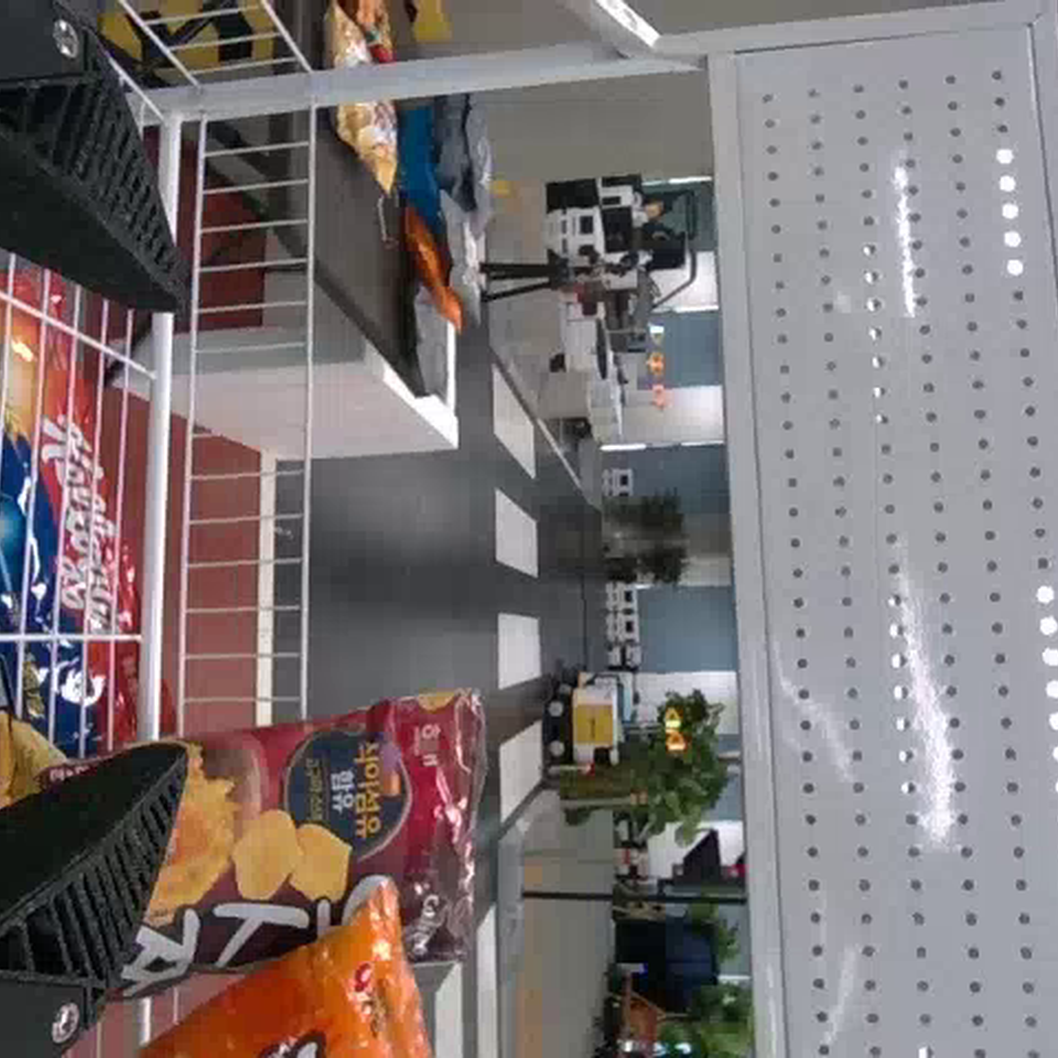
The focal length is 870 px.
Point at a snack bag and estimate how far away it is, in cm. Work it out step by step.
Location: (303, 814)
Edge pixels: (288, 724), (313, 939)
Apparent size = sqrt((313 - 288)^2 + (939 - 724)^2) = 216 px
True size ≈ 10.4 cm
Depth = focal length * true size / apparent size = 870 * 10.4 / 216 = 41.9 cm
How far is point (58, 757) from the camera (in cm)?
39.8
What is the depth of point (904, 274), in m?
0.468
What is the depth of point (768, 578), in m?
0.460
